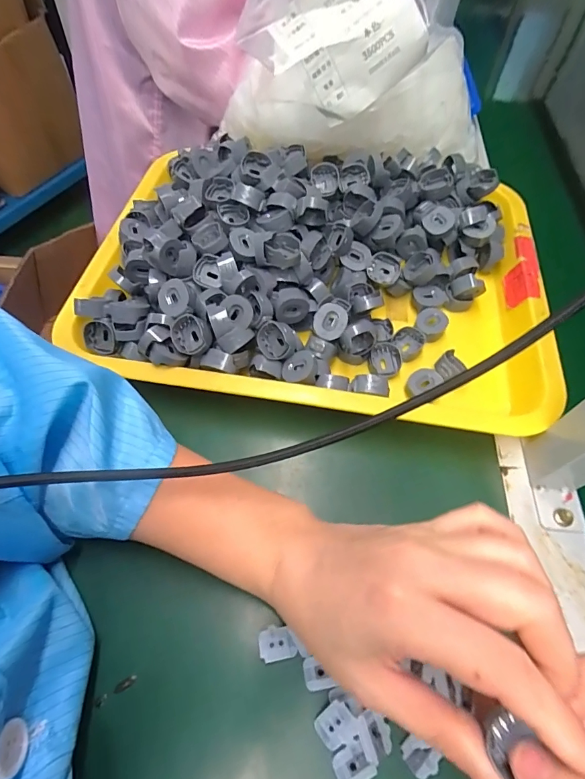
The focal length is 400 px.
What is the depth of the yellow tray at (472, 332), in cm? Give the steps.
Edge pixels: (58, 313), (567, 387)
Actual size: about 44.4 cm
Apparent size = sqrt((567 - 58)^2 + (387 - 313)^2) = 514 px
Distance from the camera = focal length * actual size / apparent size = 400 * 44.4 / 514 = 34.6 cm
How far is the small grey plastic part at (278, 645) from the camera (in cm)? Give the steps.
Edge pixels: (258, 647), (297, 647)
Actual size: about 2.2 cm
Apparent size = 297 - 258 = 39 px
Distance from the camera = focal length * actual size / apparent size = 400 * 2.2 / 39 = 22.6 cm
